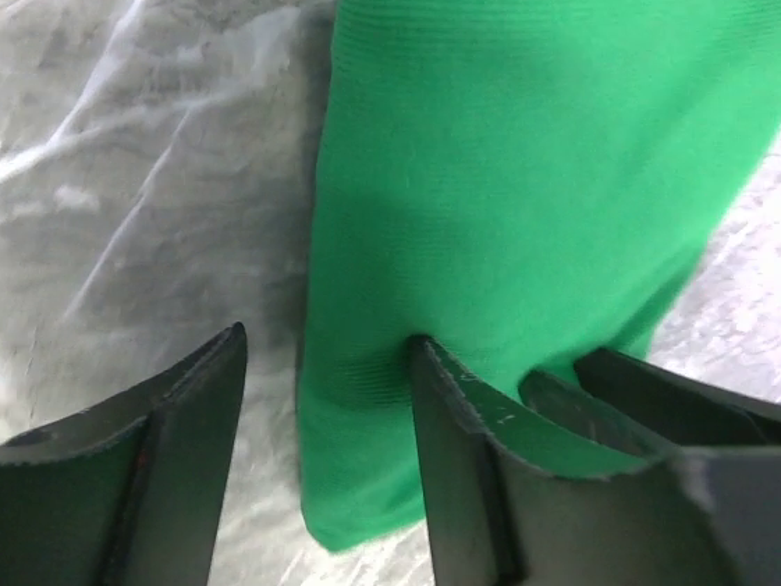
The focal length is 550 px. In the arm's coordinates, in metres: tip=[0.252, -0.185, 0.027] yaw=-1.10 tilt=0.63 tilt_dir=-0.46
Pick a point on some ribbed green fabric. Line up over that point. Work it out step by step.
Ribbed green fabric: at (553, 113)
Where the gripper would land: (327, 342)
Error right in the image: about 0.046 m
Error up in the image: about 0.062 m
Image right, in the arm's axes = (cos(yaw), sin(yaw)) = (cos(-1.10), sin(-1.10)) = (0.454, -0.891)
Image up, in the arm's axes = (-sin(yaw), cos(yaw)) = (0.891, 0.454)
Move = error right * image right + error up * image up = 0.046 * (0.454, -0.891) + 0.062 * (0.891, 0.454) = (0.076, -0.013) m
New position = tip + move = (0.252, -0.185) + (0.076, -0.013) = (0.328, -0.198) m
Distance to move = sqrt(0.076^2 + (-0.013)^2) = 0.077 m
Lined up before the move (within 0.02 m)? 0.077 >= 0.02, so no
